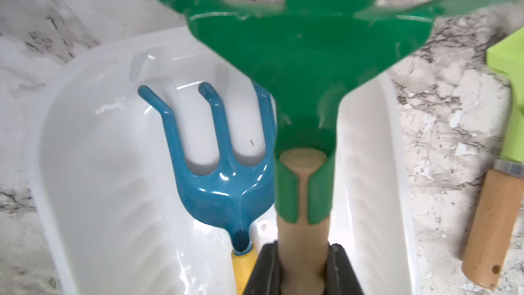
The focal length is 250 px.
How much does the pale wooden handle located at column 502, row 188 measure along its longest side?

7.9 cm

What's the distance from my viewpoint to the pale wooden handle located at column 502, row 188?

18.0 cm

